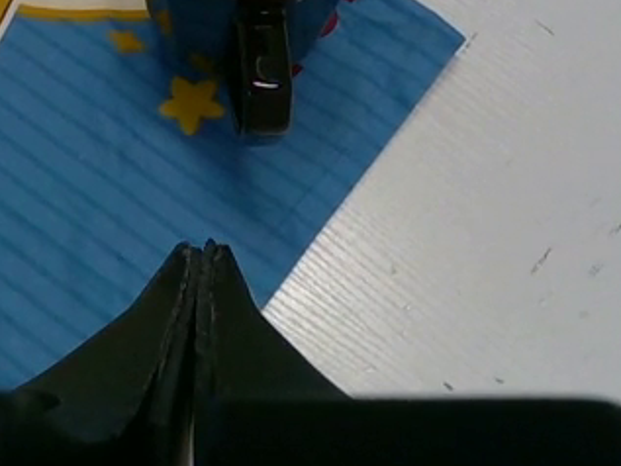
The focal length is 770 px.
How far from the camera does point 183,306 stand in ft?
0.354

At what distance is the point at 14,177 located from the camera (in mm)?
313

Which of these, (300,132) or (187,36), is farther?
(300,132)

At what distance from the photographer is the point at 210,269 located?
12.9 centimetres

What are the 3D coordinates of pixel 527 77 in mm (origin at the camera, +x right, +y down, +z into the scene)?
(100, -73, 362)

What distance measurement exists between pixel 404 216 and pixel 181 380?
260mm

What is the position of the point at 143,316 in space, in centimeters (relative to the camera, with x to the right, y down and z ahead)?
(-2.3, 1.1, 10.4)

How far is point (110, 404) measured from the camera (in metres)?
0.074

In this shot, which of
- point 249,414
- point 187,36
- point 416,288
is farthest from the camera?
point 416,288

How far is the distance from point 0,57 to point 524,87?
23.7cm

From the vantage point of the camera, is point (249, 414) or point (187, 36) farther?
point (187, 36)

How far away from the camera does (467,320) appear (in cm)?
33.4

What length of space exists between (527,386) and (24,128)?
0.239 metres

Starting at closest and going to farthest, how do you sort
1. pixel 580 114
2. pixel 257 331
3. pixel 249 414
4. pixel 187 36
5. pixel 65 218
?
pixel 249 414
pixel 257 331
pixel 187 36
pixel 65 218
pixel 580 114

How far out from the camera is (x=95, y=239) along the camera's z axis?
0.312 meters

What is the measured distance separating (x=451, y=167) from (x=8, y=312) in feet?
0.651

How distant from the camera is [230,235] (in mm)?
322

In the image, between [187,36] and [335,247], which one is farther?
[335,247]

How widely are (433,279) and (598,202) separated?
0.280 feet

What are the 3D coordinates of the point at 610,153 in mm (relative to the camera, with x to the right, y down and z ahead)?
(136, -37, 361)

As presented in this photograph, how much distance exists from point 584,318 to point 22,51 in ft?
0.886

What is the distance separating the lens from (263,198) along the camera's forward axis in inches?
12.88

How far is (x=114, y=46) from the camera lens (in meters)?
0.330
